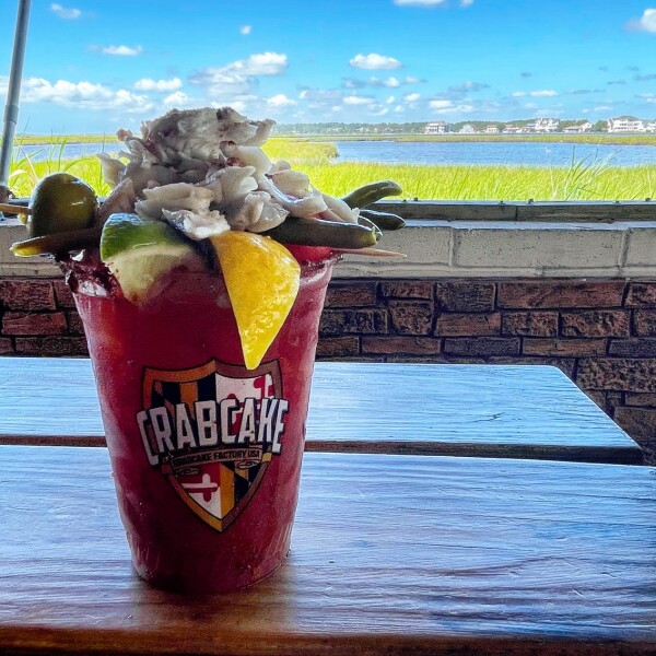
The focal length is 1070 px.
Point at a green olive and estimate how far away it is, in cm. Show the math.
Pixel: (60, 206)
Edges: (27, 222), (93, 190)
Size in the image = √((93 − 27)² + (222 − 190)²) = 73 px
Physical size ≈ 2.7 cm
Distance from the camera = focal length × physical size ÷ size in the image = 1070 × 2.7 ÷ 73 = 39.6 cm
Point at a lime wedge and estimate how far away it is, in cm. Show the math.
Pixel: (141, 253)
Edges: (101, 244), (198, 264)
Size in the image = √((198 − 101)² + (264 − 244)²) = 99 px
Physical size ≈ 3.5 cm
Distance from the camera = focal length × physical size ÷ size in the image = 1070 × 3.5 ÷ 99 = 37.8 cm
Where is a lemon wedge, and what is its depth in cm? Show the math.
Pixel: (257, 288)
Edges: (250, 233), (258, 364)
Size in the image = √((258 − 250)² + (364 − 233)²) = 131 px
Physical size ≈ 4.8 cm
Distance from the camera = focal length × physical size ÷ size in the image = 1070 × 4.8 ÷ 131 = 39.2 cm
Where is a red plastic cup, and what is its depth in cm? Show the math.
Pixel: (200, 426)
Edges: (187, 272), (220, 590)
Size in the image = √((220 − 187)² + (590 − 272)²) = 320 px
Physical size ≈ 12.8 cm
Distance from the camera = focal length × physical size ÷ size in the image = 1070 × 12.8 ÷ 320 = 42.8 cm
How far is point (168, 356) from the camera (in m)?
0.408
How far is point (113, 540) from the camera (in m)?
0.475
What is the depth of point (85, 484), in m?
0.530
